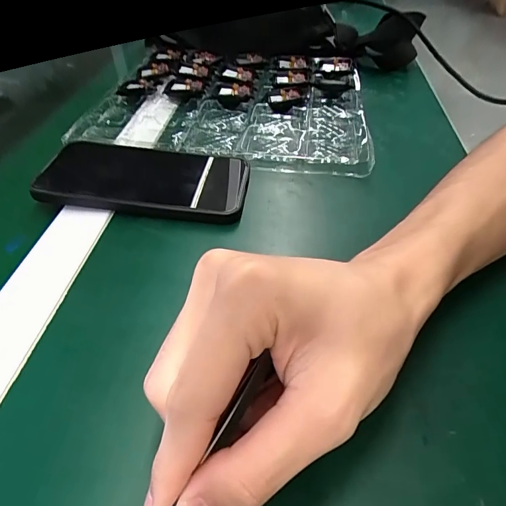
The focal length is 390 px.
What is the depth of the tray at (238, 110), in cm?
43.2
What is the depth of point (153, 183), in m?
0.31
